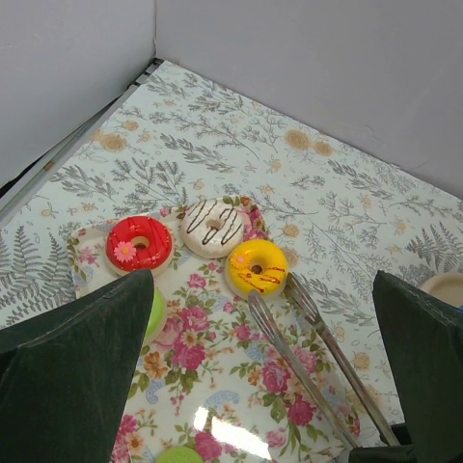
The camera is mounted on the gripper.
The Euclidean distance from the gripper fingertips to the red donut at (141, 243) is 28 centimeters.
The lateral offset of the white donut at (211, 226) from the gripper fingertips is 6 centimeters to the left.
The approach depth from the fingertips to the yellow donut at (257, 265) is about 15 centimeters.
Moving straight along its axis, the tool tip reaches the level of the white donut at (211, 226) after 19 centimeters.
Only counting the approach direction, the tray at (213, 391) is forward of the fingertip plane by 3 centimeters.
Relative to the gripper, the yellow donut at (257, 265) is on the left.
